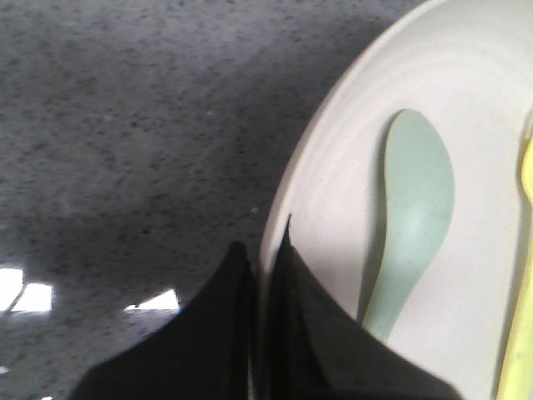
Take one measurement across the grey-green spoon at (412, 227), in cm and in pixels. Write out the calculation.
True size ≈ 8.4 cm
Opposite edges: (402, 308), (426, 119)
Size in pixels = √((426 − 402)² + (308 − 119)²) = 191 px
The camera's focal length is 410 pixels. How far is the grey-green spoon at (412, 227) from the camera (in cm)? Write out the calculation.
Depth = focal length × true size ÷ size in pixels = 410 × 8.4 ÷ 191 = 18.0 cm
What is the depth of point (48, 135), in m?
0.182
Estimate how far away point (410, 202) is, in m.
0.180
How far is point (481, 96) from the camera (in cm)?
19.4
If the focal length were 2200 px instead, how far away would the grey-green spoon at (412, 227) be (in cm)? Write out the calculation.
Depth = focal length × true size ÷ size in pixels = 2200 × 8.4 ÷ 191 = 96.8 cm
